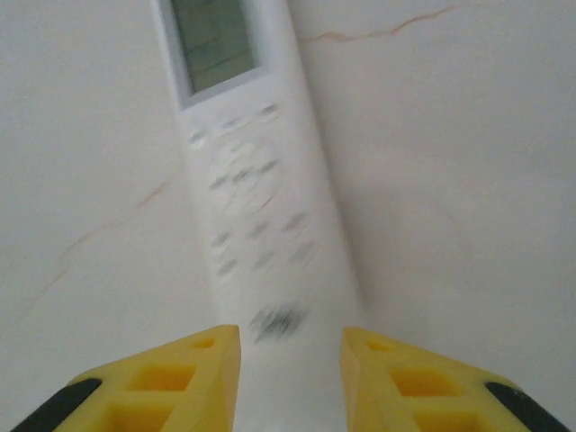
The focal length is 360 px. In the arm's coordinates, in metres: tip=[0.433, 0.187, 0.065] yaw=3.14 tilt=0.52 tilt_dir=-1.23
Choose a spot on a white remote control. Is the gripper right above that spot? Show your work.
White remote control: at (283, 279)
Going straight down, the gripper lands at: (311, 305)
Offset right in the picture ~ -0.011 m
Offset up in the picture ~ 0.010 m
Picture right, in the arm's axes = (cos(yaw), sin(yaw)) = (cos(3.14), sin(3.14)) = (-1.000, 0.002)
Picture up, in the arm's axes = (-sin(yaw), cos(yaw)) = (-0.002, -1.000)
Move = offset right * picture right + offset up * picture up = -0.011 * (-1.000, 0.002) + 0.010 * (-0.002, -1.000) = (0.011, -0.010) m
New position = tip + move = (0.433, 0.187) + (0.011, -0.010) = (0.444, 0.177) m
Length of the move = sqrt(0.011**2 + (-0.010)**2) = 0.015 m
Lined up (within 0.02 m)? 0.015 < 0.02, so yes
